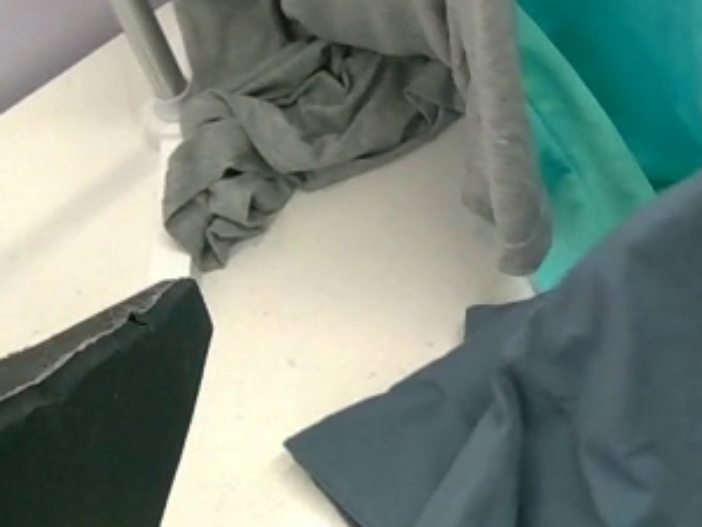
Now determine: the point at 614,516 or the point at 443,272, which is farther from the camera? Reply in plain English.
The point at 443,272 is more distant.

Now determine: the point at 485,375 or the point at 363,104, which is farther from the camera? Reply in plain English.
The point at 363,104 is more distant.

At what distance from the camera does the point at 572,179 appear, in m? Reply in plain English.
It's about 0.56 m away.

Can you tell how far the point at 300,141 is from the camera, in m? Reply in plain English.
Its depth is about 0.64 m.

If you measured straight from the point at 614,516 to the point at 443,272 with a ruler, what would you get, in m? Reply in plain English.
Roughly 0.22 m.

